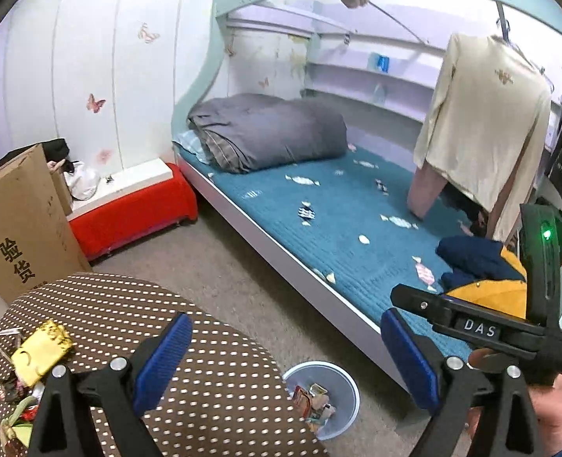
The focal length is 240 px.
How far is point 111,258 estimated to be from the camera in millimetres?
1214

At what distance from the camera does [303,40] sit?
1.571 metres

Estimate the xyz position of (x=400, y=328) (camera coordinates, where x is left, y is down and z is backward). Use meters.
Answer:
(-0.052, 0.043, -0.088)

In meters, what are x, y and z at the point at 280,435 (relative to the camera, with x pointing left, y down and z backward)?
(0.002, 0.187, -0.159)

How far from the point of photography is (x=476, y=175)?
0.592m

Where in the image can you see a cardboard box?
[13, 234]

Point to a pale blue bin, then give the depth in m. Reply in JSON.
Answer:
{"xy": [346, 380], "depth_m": 0.589}

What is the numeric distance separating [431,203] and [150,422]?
1087 mm

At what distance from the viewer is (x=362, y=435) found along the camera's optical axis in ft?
2.002

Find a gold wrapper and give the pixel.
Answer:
[42, 350]

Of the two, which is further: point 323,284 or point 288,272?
point 288,272

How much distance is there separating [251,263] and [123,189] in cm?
84.8

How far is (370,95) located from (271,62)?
2.584 feet

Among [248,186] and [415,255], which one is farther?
[248,186]

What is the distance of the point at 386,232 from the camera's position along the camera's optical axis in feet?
2.922

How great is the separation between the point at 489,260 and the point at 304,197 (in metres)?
0.801

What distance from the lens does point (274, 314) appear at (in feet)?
3.442

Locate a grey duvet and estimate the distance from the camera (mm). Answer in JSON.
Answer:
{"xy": [267, 132], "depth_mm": 1171}

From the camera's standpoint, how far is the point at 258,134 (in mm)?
1148

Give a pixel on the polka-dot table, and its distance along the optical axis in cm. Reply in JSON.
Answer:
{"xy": [213, 394], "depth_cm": 18.6}

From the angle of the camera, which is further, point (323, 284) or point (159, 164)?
point (159, 164)

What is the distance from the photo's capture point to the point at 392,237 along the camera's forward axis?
0.867 meters

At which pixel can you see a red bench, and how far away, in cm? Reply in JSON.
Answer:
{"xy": [134, 211], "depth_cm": 118.1}
